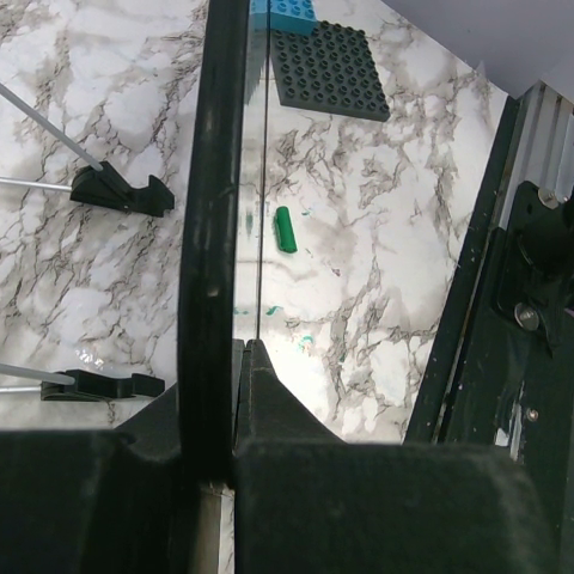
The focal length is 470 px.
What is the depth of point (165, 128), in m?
0.407
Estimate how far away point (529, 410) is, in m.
0.424
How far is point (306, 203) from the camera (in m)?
0.429
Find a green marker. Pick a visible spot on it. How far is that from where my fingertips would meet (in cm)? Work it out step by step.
Where the fingertips would meet: pixel (234, 352), depth ≈ 14.9 cm
Green marker: pixel (287, 242), depth ≈ 39.5 cm
Forward = object depth − fingertip depth = 39.5 − 14.9 = 24.6 cm
Right of the fingertips ≈ 3.4 cm
Down from the fingertips ≈ -6.1 cm
Distance = √(forward² + right² + down²) = √(24.6² + 3.4² + (-6.1)²) = 25.6 cm
